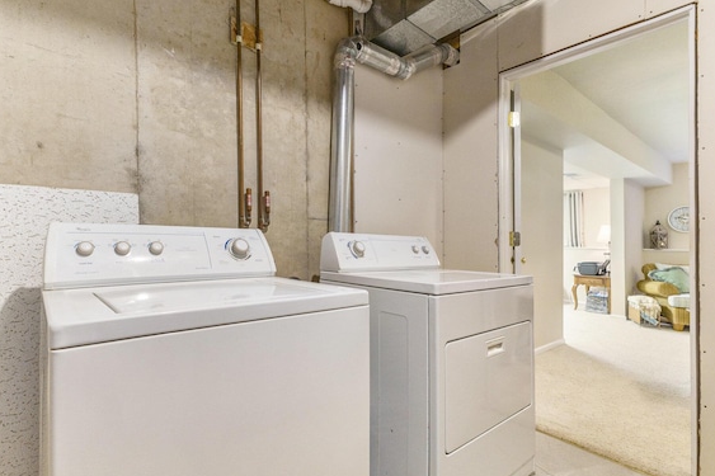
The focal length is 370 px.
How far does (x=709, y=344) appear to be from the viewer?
58.9 inches

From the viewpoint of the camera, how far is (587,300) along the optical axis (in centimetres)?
592

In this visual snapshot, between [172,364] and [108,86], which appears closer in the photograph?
[172,364]

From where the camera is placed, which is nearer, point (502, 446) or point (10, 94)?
point (10, 94)

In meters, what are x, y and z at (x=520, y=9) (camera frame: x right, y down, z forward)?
(0.91, -1.29, 2.13)

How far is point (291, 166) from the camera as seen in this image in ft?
6.08

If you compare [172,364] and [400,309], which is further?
[400,309]

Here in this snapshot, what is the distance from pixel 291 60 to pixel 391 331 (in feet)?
4.70

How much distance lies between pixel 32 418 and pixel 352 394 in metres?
1.11

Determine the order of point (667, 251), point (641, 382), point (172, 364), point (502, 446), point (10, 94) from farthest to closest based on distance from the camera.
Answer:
1. point (667, 251)
2. point (641, 382)
3. point (502, 446)
4. point (10, 94)
5. point (172, 364)

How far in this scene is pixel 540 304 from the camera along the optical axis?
143 inches

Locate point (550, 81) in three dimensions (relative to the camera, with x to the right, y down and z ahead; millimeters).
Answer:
(1567, -1265, 3063)

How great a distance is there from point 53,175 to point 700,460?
2.72 meters

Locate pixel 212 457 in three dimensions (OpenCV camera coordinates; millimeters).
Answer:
(-292, 443, 719)

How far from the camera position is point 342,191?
6.32 ft

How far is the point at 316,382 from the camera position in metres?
0.86

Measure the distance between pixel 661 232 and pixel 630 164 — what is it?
2.33 m

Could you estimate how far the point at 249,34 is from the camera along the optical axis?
1.73 metres

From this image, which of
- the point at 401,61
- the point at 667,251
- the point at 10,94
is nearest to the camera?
the point at 10,94

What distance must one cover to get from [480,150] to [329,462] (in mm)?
1999

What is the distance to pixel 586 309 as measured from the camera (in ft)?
19.6

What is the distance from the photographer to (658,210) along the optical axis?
21.1 feet

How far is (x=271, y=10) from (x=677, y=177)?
7.34 meters
